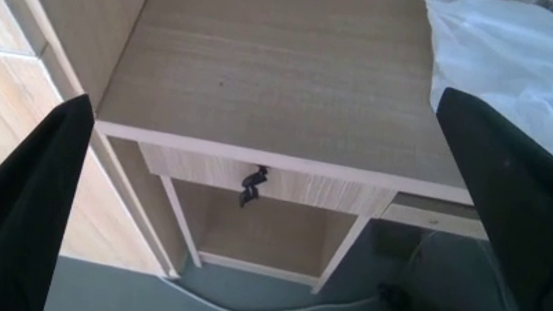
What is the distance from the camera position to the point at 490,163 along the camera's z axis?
113 mm

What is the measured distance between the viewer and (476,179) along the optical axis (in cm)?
12.0

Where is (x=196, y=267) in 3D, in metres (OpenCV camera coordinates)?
(-0.195, 0.273, 1.102)

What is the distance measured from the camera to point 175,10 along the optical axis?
51.8 cm

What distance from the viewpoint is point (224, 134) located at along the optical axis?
17.50 inches

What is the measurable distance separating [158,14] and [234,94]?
0.147 metres

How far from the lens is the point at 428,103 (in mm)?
482

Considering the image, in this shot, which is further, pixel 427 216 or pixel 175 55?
pixel 427 216

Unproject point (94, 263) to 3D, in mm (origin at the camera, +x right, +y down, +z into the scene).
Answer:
(-451, 270, 1095)

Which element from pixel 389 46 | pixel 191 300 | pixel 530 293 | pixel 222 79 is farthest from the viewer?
pixel 191 300

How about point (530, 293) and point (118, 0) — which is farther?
point (118, 0)

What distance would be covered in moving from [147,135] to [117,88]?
0.210ft

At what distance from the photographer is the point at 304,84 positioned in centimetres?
48.1

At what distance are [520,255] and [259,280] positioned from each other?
3.409 ft

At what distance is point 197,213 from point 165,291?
0.293 m

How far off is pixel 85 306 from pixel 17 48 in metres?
0.876

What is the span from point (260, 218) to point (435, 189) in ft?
2.061

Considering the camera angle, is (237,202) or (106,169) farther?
(237,202)

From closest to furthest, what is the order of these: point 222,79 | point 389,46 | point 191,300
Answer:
point 222,79 → point 389,46 → point 191,300

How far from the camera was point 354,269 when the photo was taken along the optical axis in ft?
3.695

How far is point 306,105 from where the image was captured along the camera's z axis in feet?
1.538

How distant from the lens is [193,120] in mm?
448

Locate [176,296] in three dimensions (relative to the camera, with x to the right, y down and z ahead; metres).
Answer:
(-0.236, 0.335, 1.071)
